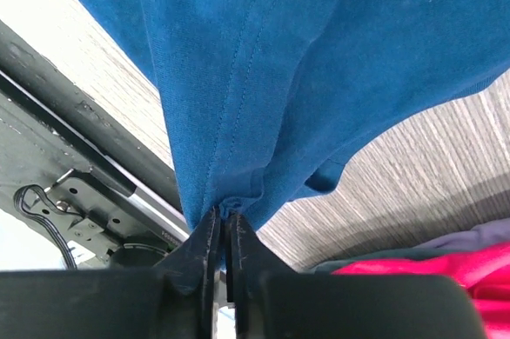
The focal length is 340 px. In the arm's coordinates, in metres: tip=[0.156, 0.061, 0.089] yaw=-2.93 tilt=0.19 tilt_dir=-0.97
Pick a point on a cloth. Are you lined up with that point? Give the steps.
Cloth: at (280, 68)
Where the gripper would land: (237, 123)
Gap right in the image ≈ 0.021 m
Gap up in the image ≈ 0.050 m
Image right, in the arm's axes = (cos(yaw), sin(yaw)) = (cos(-2.93), sin(-2.93)) = (-0.978, -0.210)
Image up, in the arm's axes = (-sin(yaw), cos(yaw)) = (0.210, -0.978)
Move = gap right · image right + gap up · image up = 0.021 · (-0.978, -0.210) + 0.050 · (0.210, -0.978) = (-0.010, -0.053) m
New position = tip + move = (0.156, 0.061) + (-0.010, -0.053) = (0.146, 0.008) m
Length of the move = √((-0.010)² + (-0.053)²) = 0.054 m
Lined up (within 0.02 m)? 0.054 ≥ 0.02, so no
